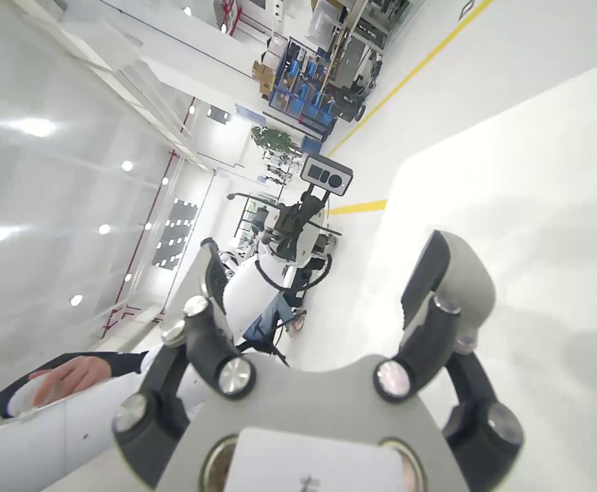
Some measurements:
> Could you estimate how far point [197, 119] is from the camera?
6.46 m
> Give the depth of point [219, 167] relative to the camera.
6.95 m
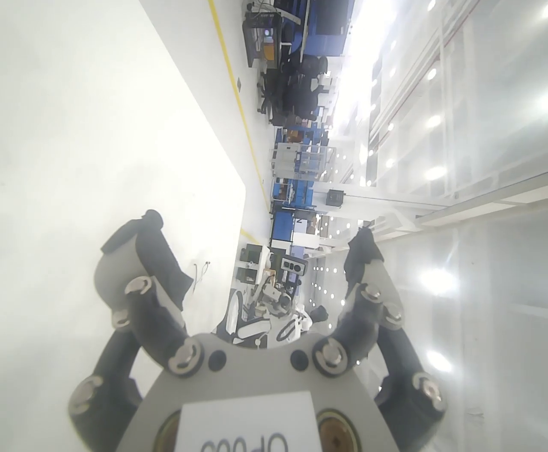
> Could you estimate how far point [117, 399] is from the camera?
0.06 m
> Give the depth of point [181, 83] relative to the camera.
0.35 m
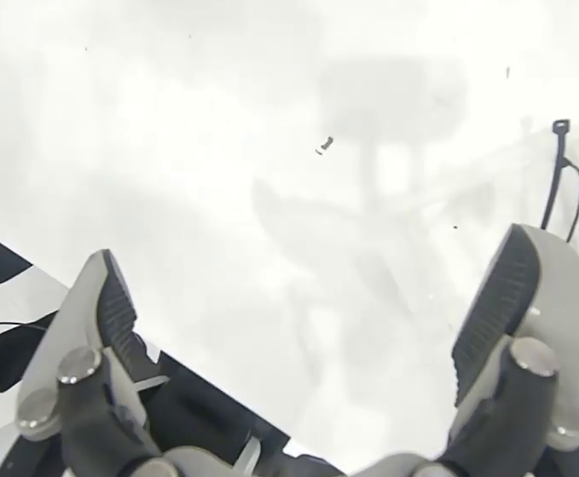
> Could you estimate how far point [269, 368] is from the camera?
0.27 m
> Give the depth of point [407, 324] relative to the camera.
0.22 m
